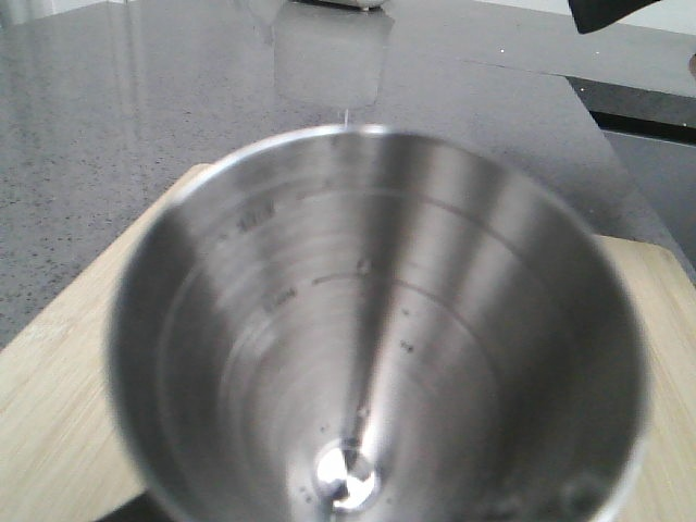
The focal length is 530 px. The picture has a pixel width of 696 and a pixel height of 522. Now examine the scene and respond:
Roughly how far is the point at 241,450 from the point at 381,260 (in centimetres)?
4.4

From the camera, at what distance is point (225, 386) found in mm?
97

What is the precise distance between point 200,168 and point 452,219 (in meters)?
0.246

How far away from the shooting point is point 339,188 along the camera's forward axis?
92mm

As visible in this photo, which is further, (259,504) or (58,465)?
(58,465)

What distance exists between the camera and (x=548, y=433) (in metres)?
0.081

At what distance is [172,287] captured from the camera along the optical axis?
0.080 meters

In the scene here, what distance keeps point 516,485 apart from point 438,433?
0.030m

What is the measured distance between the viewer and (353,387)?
0.120 metres

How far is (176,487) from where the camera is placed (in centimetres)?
6.5

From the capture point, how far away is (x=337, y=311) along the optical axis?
0.109 metres

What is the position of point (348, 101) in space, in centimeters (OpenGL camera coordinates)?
(0.0, 13.0, -50.7)

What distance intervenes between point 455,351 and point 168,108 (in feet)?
1.287

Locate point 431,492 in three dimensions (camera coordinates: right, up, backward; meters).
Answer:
(0.017, -0.053, -0.113)

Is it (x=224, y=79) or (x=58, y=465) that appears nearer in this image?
(x=58, y=465)

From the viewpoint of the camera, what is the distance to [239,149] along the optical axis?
386 mm

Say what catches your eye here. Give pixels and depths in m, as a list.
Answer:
- jigger (370, 347): 0.114 m

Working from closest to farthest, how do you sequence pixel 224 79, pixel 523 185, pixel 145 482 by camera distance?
pixel 145 482, pixel 523 185, pixel 224 79
